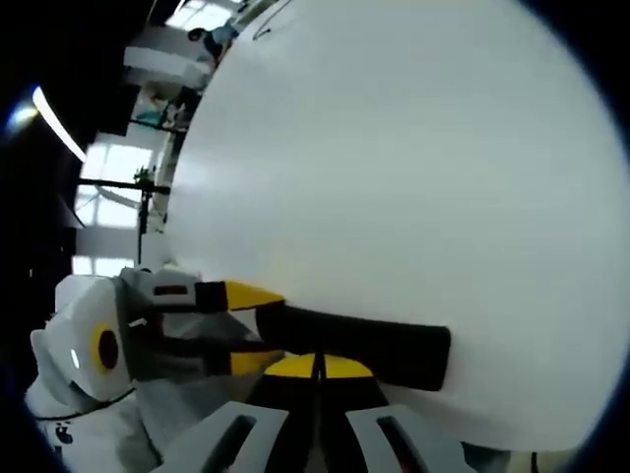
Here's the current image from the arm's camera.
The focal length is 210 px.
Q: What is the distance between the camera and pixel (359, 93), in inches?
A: Somewhere near 5.2 in.
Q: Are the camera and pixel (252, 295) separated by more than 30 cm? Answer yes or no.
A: no
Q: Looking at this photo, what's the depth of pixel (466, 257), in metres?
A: Estimated at 0.089 m.
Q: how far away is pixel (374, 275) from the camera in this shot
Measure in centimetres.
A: Close to 12.3 cm.
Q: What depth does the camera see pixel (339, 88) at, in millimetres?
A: Close to 146 mm.
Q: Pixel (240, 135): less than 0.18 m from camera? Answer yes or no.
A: no
